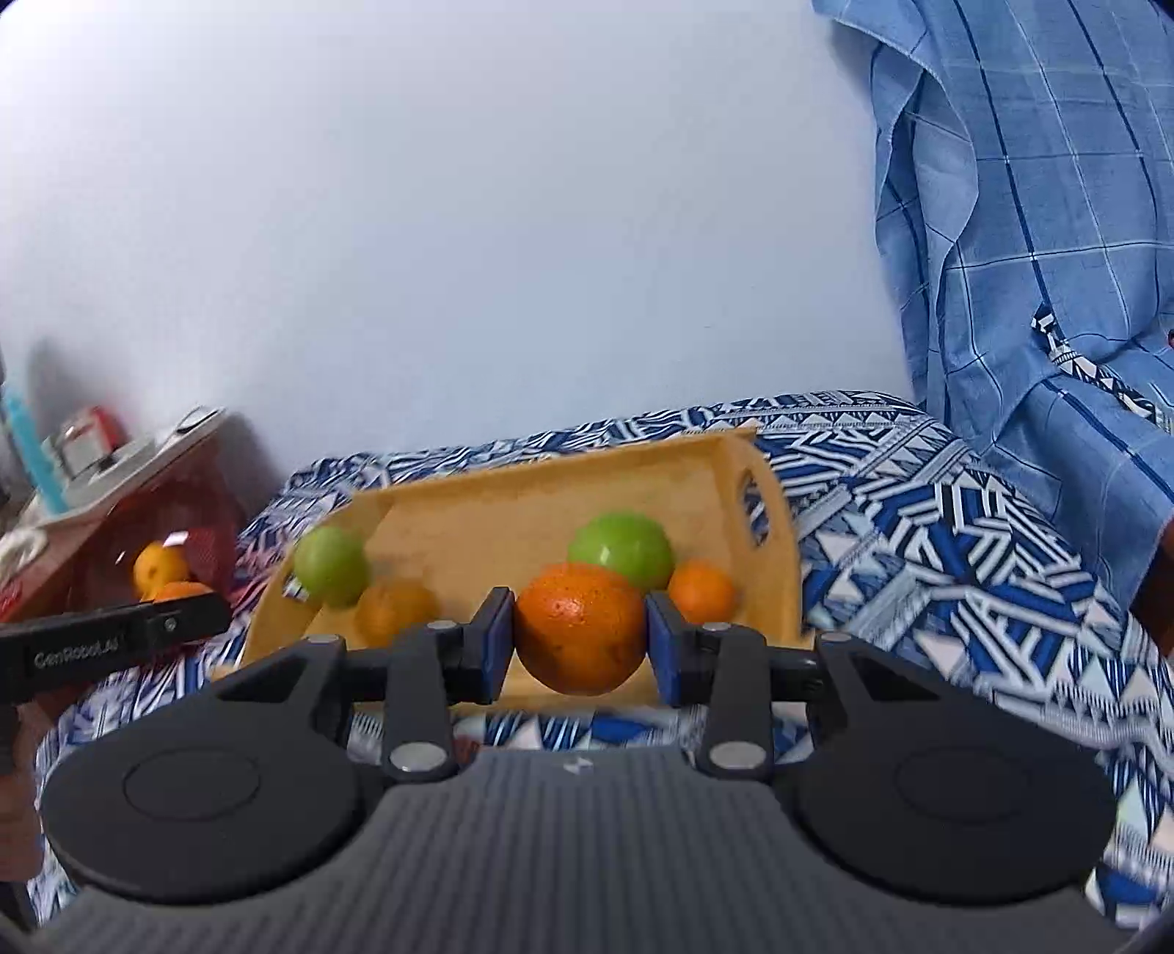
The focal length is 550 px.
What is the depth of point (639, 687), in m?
0.240
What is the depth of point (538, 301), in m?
0.625
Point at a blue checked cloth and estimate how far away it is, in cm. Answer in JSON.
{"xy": [976, 249], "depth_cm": 41.8}
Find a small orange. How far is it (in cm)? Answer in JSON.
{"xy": [703, 591], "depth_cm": 27.2}
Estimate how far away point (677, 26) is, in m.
0.455
